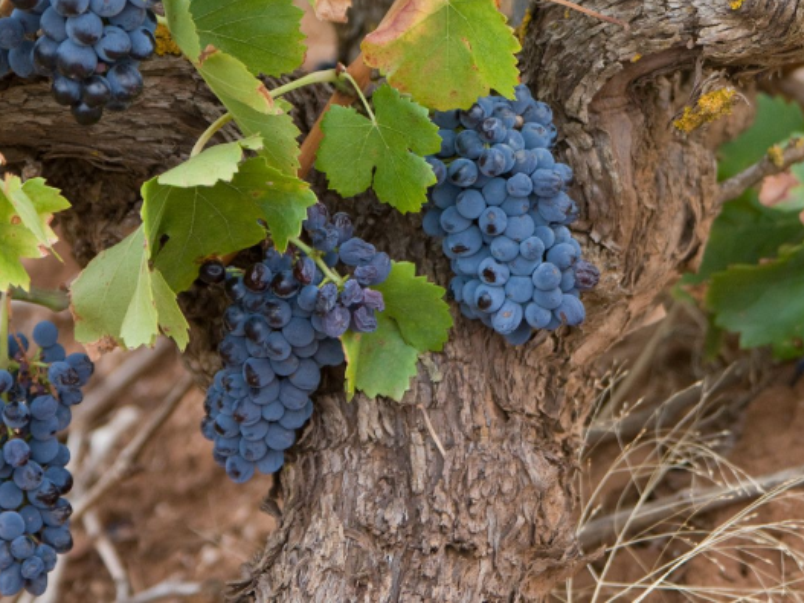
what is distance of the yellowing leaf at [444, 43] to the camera 74.9 centimeters
